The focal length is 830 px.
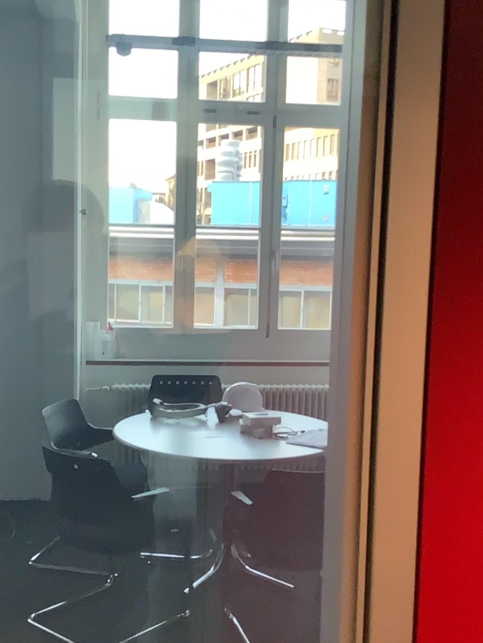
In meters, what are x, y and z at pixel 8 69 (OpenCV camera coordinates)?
(-0.64, -0.69, 2.26)

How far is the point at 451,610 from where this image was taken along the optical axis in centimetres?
93

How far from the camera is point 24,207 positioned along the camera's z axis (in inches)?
88.6

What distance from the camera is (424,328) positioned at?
35.3 inches

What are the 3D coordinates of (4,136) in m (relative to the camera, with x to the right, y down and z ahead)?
(-0.65, -0.51, 2.26)

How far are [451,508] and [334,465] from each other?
137 mm

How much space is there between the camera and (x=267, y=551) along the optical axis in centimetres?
353

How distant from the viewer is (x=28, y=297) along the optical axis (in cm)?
180

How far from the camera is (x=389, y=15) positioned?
2.82 feet

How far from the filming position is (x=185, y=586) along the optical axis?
13.1 ft

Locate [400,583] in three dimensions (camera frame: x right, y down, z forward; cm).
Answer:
(17, 29, 92)

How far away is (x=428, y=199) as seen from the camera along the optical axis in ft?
2.90

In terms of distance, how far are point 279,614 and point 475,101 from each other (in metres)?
3.19

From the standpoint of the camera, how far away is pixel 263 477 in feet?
10.6
